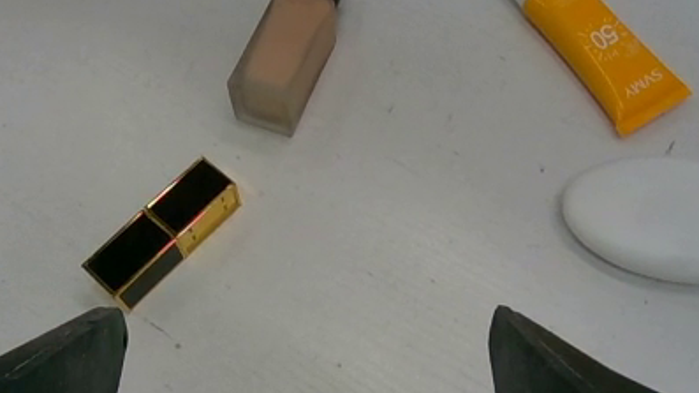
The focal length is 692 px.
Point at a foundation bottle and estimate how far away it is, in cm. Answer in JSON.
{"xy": [286, 55], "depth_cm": 33.3}
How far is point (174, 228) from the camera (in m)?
0.308
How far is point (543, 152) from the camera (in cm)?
34.4
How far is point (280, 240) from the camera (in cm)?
32.8
